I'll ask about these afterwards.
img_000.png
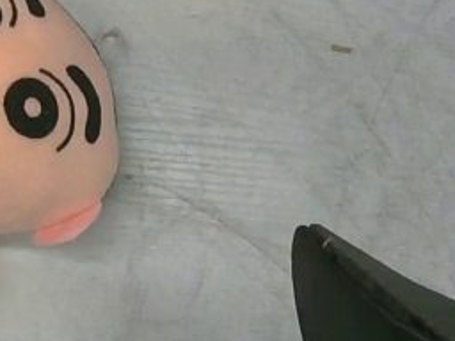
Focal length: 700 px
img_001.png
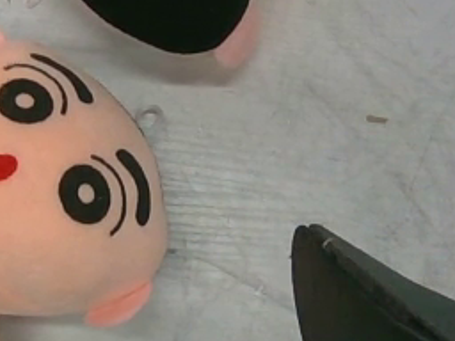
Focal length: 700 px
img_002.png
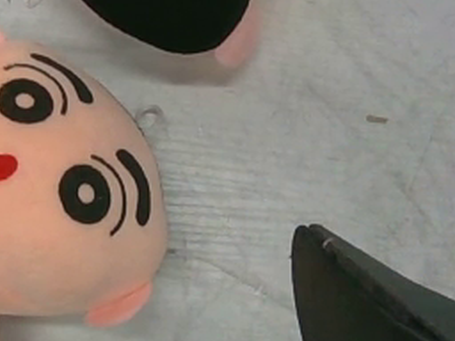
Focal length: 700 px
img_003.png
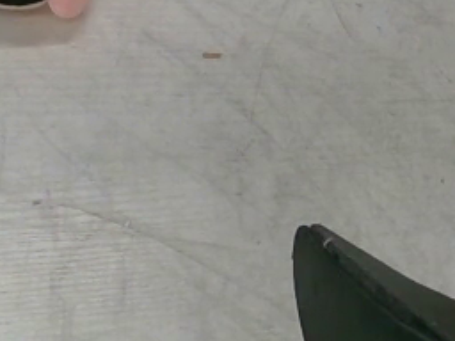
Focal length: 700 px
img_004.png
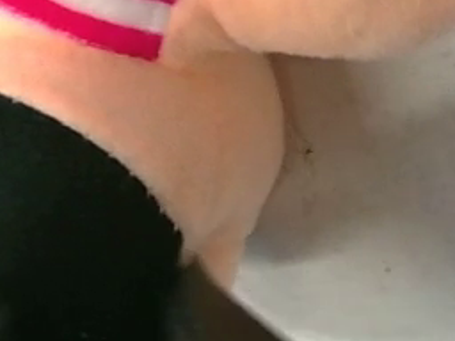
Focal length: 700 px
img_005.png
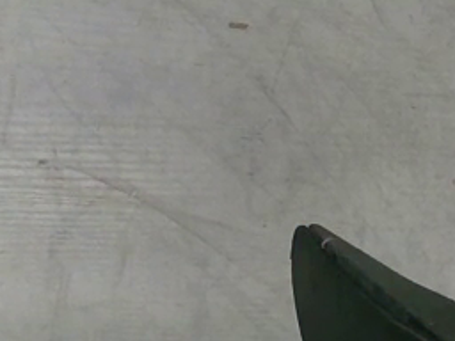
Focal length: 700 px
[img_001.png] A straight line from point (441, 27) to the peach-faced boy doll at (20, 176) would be 24 cm long.
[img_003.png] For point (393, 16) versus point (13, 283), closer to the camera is point (13, 283).
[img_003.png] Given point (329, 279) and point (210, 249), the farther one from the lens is point (210, 249).
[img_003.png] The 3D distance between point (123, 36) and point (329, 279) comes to 27 cm.
